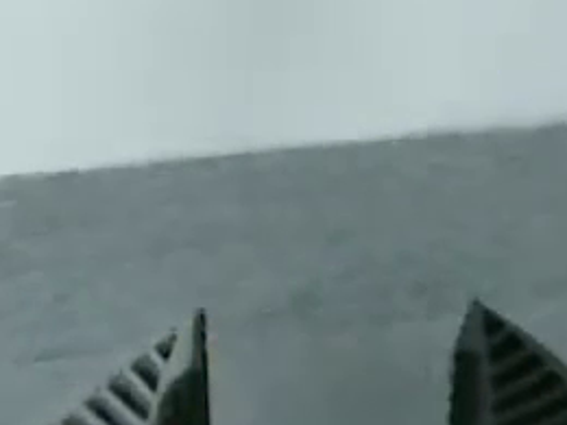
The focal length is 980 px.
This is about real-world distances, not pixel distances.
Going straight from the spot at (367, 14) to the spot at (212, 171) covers 106 mm.
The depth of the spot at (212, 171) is 475 mm.
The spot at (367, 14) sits 439 mm from the camera.
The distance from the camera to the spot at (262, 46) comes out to 443 mm.
